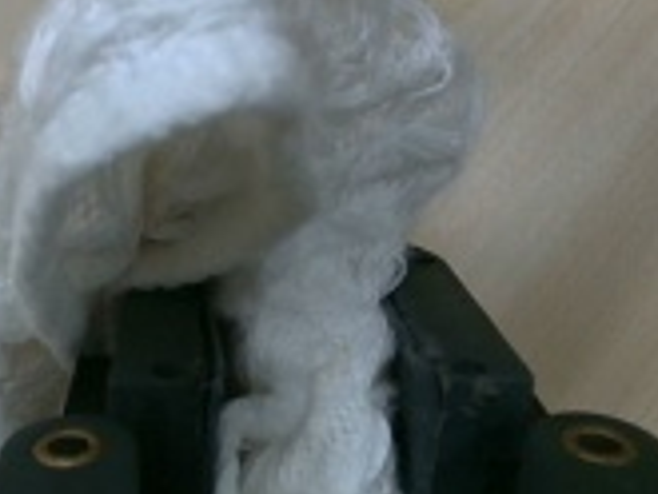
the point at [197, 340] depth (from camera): 8 cm
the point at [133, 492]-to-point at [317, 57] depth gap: 2 cm
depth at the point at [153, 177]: 8 cm
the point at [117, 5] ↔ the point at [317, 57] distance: 2 cm
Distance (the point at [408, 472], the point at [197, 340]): 2 cm
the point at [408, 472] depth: 8 cm
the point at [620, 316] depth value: 18 cm
